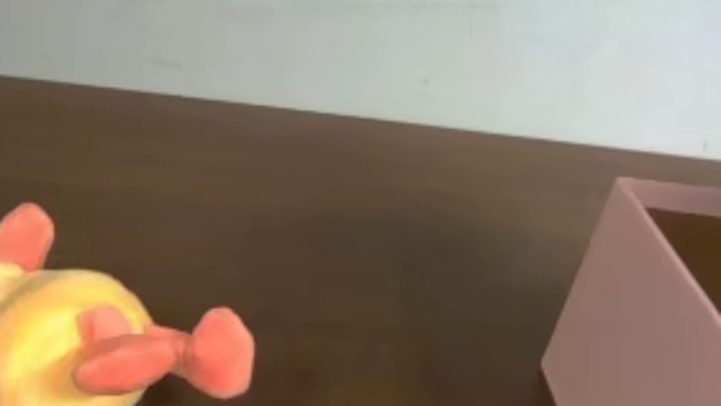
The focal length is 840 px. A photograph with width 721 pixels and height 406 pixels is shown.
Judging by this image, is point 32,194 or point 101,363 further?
point 32,194

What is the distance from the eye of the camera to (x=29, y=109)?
21.55 inches

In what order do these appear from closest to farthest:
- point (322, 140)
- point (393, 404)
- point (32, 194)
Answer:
point (393, 404) → point (32, 194) → point (322, 140)

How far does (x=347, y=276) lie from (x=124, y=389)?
192 mm

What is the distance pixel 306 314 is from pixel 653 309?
0.16 meters

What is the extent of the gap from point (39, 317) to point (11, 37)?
0.36m

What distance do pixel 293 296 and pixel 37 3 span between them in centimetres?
30.4

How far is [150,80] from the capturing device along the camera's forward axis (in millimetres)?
603

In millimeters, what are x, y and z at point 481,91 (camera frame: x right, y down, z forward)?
(85, -82, 639)

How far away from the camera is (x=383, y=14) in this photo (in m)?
0.60

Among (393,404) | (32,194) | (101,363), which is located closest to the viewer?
(101,363)

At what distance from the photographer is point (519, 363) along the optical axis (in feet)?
1.36

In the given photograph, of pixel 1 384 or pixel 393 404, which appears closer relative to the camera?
pixel 1 384

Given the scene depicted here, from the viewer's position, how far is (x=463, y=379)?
0.39 metres

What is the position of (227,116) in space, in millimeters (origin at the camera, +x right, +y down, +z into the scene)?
(-98, -62, 597)

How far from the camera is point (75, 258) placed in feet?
1.35

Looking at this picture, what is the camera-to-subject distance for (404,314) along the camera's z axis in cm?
42.7

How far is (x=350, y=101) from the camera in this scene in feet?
2.07

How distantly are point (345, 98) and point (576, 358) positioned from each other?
0.31 m

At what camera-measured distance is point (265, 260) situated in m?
0.45

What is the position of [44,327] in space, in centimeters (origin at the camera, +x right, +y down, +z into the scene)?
(-11.2, 4.4, 28.0)

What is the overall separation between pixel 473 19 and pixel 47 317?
1.353 ft

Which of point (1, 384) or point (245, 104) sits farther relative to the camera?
point (245, 104)
